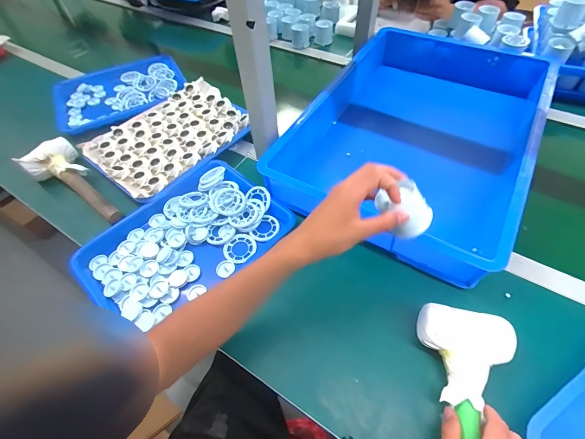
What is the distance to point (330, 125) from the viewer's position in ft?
2.425

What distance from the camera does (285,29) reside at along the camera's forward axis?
102.5cm

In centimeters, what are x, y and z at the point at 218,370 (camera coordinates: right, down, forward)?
(-15.0, 30.4, 62.9)

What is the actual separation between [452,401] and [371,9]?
0.827m

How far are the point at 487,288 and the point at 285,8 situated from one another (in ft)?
3.475

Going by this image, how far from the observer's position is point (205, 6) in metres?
1.144

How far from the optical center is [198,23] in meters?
1.167

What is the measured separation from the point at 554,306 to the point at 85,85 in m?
1.210

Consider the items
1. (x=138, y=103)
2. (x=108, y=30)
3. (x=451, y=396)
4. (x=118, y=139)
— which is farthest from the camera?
(x=108, y=30)

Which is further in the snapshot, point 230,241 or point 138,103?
point 138,103

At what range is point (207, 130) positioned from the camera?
71.6 centimetres

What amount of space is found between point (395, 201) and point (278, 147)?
281 millimetres

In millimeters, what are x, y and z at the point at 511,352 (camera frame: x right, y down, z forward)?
(281, 171, 402)

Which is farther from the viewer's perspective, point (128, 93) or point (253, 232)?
point (128, 93)

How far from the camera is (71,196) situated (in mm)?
742

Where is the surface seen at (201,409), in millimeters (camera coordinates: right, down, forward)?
(-173, 360, 592)

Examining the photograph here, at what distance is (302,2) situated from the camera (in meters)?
1.093

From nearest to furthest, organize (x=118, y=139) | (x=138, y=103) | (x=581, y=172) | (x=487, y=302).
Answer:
(x=487, y=302) < (x=118, y=139) < (x=138, y=103) < (x=581, y=172)

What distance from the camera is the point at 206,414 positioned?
1.867ft

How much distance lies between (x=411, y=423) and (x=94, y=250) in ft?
1.893

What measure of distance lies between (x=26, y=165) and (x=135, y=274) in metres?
0.382

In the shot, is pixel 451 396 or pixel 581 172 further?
pixel 581 172

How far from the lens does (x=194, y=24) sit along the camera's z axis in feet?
3.889
